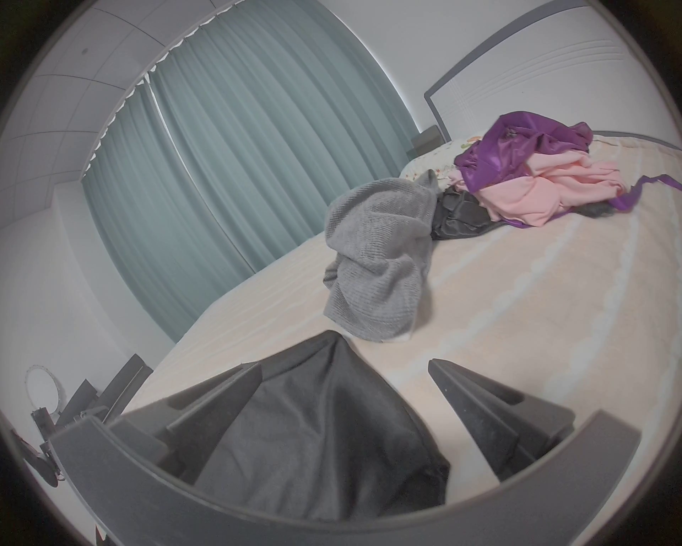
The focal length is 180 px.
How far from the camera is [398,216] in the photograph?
7.94 inches

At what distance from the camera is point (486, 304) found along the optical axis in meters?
0.129

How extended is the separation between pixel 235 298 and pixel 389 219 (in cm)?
83.3

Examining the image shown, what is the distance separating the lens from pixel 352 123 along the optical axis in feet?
3.622

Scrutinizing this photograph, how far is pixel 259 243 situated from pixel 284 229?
23.9 cm

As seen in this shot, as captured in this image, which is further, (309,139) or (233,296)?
(309,139)

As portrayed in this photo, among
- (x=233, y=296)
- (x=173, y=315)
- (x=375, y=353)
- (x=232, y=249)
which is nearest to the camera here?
(x=375, y=353)

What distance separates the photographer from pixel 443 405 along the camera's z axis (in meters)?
0.089

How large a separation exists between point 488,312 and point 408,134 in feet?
5.135

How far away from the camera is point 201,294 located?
1.505m

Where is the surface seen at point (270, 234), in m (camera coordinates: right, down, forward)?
(-0.541, -0.305, 1.359)

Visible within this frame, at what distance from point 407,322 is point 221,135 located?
1692 mm

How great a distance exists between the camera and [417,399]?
0.101m

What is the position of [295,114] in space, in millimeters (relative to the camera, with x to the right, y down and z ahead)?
(-326, -1132, 1039)

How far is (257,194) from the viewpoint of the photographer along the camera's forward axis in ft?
4.058

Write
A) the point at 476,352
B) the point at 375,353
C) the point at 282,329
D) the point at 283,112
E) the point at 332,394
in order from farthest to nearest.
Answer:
the point at 283,112, the point at 282,329, the point at 375,353, the point at 332,394, the point at 476,352

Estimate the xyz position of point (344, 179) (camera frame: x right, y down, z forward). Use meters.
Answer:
(0.030, -0.685, 1.255)

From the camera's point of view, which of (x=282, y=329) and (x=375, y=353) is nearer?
(x=375, y=353)

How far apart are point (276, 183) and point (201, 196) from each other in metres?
0.647

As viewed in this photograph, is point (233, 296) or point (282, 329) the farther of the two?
point (233, 296)

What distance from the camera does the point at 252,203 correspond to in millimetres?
1257

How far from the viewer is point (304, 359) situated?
0.165 metres

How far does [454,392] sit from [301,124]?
153.5 centimetres
